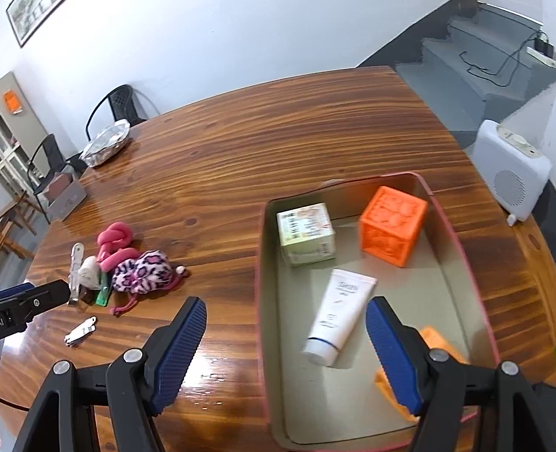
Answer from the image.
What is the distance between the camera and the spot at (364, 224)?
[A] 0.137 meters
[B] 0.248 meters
B
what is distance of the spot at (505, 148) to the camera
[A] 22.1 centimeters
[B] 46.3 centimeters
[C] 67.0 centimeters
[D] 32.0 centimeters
B
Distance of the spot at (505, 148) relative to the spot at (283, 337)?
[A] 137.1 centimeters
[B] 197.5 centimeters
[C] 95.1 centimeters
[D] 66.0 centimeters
D
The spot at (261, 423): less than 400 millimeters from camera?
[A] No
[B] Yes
B
